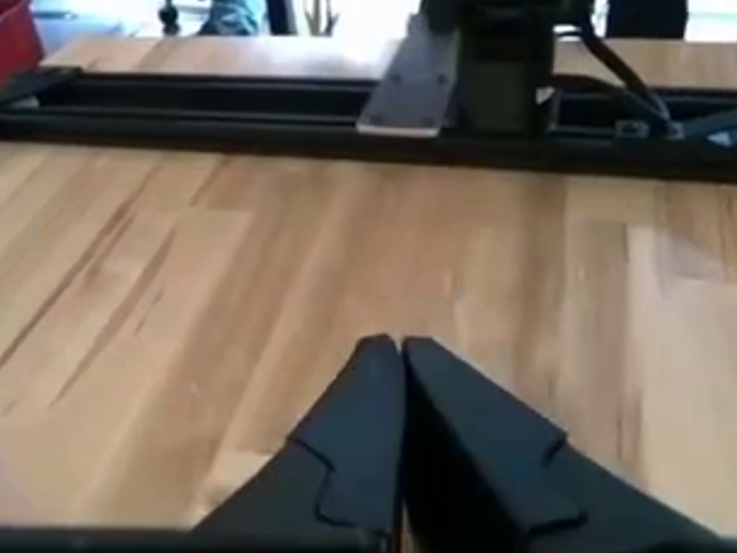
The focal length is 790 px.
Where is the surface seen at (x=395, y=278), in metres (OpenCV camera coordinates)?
(0.013, 0.001, 0.406)

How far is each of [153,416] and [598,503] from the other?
0.311 metres

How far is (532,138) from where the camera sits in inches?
18.16

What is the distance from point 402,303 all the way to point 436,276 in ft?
0.083

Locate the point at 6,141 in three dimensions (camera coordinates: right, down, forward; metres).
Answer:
(-0.267, -0.099, 0.551)

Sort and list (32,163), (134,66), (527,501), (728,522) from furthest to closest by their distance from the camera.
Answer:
(134,66) → (32,163) → (728,522) → (527,501)

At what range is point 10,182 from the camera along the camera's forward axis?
508mm

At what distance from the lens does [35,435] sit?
34.4cm

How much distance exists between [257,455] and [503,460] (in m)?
0.272

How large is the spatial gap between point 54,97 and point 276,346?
12.84 inches

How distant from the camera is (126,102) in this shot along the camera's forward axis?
0.569 meters

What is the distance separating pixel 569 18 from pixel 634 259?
13.0 cm

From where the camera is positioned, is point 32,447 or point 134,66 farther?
point 134,66

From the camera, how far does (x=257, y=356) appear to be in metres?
0.373

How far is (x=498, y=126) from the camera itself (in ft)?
1.515

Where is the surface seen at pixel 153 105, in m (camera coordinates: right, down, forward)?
(-0.161, -0.128, 0.566)

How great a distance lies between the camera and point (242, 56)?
62.0 cm

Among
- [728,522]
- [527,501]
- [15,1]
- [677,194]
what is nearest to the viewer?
[527,501]

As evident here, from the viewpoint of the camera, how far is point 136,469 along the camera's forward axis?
0.327 metres

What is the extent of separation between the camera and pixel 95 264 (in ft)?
1.431

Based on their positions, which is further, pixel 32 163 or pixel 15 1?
pixel 15 1

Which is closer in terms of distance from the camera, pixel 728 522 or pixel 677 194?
pixel 728 522

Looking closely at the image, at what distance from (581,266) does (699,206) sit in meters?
0.081
